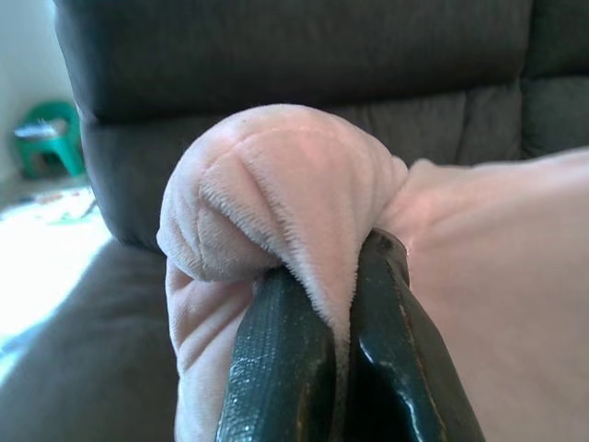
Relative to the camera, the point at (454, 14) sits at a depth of 49.7 centimetres.
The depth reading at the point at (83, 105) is 52.6 centimetres.
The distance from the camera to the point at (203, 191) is 6.9 centimetres.
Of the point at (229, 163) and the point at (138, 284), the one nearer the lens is the point at (229, 163).
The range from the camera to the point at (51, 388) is 34.9 centimetres.
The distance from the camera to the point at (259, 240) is 6.6 centimetres.
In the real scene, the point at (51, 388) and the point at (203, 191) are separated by 39.1 centimetres, point to point.
